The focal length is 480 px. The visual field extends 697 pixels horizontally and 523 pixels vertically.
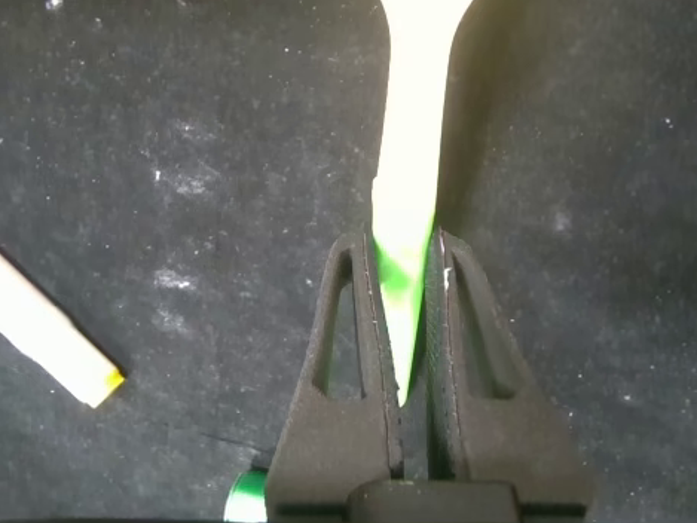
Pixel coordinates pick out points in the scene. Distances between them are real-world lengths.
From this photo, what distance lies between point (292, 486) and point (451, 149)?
0.096 meters

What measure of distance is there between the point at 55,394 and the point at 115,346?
3.9cm

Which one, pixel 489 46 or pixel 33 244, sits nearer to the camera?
pixel 489 46

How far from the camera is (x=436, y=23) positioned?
88mm

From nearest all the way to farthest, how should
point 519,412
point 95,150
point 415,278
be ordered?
point 519,412, point 415,278, point 95,150

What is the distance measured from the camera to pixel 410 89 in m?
0.094

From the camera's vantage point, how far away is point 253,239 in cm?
15.2

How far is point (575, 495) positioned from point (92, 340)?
169 millimetres

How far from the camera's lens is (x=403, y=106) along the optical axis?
95 mm

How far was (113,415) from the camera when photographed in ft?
0.614

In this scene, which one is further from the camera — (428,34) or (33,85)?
(33,85)

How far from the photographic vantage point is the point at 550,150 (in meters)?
0.125

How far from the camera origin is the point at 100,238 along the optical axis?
165 millimetres

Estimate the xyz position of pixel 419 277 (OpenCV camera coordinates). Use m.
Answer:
(0.017, 0.004, 0.114)

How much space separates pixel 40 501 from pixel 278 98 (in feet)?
0.661

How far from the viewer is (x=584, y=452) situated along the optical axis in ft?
0.487

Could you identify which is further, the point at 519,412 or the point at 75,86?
the point at 75,86

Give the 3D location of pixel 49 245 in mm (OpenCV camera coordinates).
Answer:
(-104, -5, 170)

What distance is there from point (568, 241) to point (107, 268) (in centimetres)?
14.8

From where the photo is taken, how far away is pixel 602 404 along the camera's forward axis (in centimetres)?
14.3

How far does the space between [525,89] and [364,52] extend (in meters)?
0.043

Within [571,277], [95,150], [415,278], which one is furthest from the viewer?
[95,150]

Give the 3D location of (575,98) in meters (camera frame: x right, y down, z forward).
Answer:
(0.058, -0.041, 0.120)
